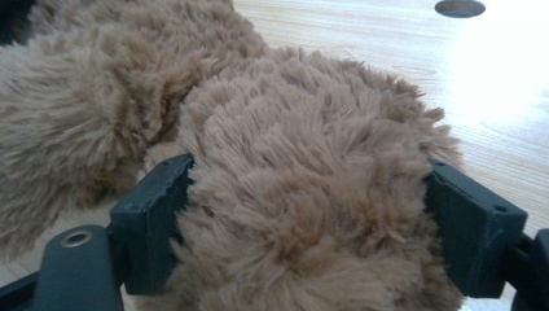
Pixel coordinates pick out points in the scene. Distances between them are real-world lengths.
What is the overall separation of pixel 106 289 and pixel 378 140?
73mm

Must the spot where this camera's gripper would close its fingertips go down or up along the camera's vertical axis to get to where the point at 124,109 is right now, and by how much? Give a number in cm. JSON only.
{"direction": "up", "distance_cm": 2.6}

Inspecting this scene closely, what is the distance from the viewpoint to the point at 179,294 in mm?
75

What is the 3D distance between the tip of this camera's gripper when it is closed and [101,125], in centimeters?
8.5

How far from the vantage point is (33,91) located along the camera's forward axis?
4.52 inches

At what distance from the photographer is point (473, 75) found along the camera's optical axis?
24.3 centimetres

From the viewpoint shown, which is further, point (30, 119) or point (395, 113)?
point (30, 119)

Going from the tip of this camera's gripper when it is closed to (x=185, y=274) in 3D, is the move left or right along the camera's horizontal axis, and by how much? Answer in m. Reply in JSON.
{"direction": "left", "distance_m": 0.033}

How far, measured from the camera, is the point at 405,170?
8.0 centimetres

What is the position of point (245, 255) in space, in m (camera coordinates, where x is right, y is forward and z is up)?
(-0.007, 0.074, -0.026)

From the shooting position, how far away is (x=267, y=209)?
0.076 m

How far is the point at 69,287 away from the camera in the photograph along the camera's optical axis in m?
0.049

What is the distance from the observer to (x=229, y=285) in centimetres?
7.2

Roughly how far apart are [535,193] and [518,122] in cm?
6.3

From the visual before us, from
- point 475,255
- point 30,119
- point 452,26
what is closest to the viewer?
point 475,255

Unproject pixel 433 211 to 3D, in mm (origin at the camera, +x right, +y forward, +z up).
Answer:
(45, 80, -16)

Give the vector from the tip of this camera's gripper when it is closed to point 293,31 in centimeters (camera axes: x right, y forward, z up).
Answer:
(1.4, 22.3, 15.4)

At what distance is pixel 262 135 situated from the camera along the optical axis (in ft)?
0.277

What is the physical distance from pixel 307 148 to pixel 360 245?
0.030m

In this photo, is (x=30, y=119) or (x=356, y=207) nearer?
(x=356, y=207)

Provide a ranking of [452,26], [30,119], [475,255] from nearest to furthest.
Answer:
[475,255]
[30,119]
[452,26]

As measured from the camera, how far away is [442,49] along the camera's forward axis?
272 mm

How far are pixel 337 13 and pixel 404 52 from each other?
11.5 cm

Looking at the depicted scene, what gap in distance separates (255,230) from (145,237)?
0.027m

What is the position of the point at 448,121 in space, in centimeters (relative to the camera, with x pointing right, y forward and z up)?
(13.3, 21.3, 2.6)

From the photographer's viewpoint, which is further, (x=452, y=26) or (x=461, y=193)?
(x=452, y=26)
